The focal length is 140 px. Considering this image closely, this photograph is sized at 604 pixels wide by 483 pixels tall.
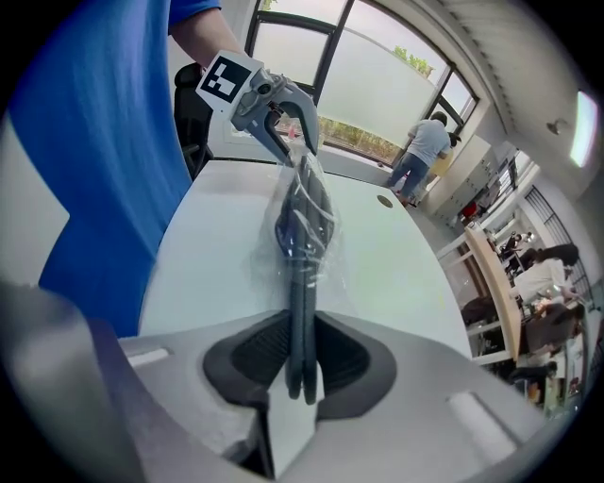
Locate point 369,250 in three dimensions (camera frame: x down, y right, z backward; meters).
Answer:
(0.020, 0.131, -0.263)

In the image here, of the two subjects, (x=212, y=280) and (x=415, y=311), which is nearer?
(x=212, y=280)

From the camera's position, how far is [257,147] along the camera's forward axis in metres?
1.566

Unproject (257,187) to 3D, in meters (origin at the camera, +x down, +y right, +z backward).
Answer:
(-0.116, -0.099, -0.291)

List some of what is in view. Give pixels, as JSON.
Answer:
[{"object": "dark footwear", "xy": [300, 222]}]

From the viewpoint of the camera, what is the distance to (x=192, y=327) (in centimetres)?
12.4

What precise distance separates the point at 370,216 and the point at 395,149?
2729mm

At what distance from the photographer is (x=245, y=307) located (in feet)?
0.515

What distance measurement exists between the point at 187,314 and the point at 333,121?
2450 mm

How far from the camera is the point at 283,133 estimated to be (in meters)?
1.727

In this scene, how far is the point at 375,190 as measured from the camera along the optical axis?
43.4cm

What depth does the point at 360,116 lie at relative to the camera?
5.224 ft

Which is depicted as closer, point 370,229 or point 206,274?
point 206,274

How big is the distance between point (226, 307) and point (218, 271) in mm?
50

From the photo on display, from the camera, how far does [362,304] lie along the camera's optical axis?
0.195 m

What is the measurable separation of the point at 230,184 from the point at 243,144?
5.675 feet

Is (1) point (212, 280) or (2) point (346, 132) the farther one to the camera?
(2) point (346, 132)

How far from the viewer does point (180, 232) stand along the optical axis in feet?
0.612
